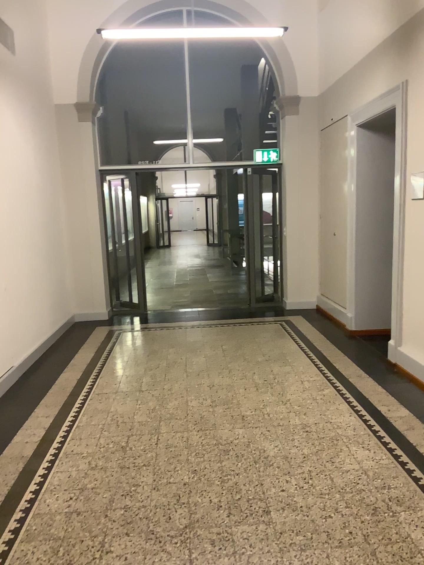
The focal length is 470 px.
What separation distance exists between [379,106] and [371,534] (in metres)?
3.61

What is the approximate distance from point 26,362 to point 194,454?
2.41 meters

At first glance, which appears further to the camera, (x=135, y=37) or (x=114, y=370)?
(x=114, y=370)

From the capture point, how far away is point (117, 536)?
2.20 meters

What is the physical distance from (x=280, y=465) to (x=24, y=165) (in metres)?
3.78

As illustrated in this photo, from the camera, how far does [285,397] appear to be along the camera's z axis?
147 inches

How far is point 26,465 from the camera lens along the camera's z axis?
2.81 meters

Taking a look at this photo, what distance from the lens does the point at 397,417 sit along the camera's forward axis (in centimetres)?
330

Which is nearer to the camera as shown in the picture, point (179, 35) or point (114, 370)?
point (179, 35)

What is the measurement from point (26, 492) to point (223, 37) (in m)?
3.60

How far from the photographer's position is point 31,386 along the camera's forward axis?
4.14 meters

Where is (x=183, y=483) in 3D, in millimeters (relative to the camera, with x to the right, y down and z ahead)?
(-154, 1149, 2607)

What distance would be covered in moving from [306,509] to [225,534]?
44 cm

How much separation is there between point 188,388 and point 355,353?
179 centimetres

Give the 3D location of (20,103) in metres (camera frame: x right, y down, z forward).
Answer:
(-1.92, -1.73, 4.72)

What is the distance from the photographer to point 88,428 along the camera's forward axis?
10.8 feet

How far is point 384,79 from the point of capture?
4.28 metres

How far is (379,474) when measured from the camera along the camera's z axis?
8.60ft

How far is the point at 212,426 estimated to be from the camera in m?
3.29

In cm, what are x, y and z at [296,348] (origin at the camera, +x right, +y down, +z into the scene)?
(89, 76, 495)
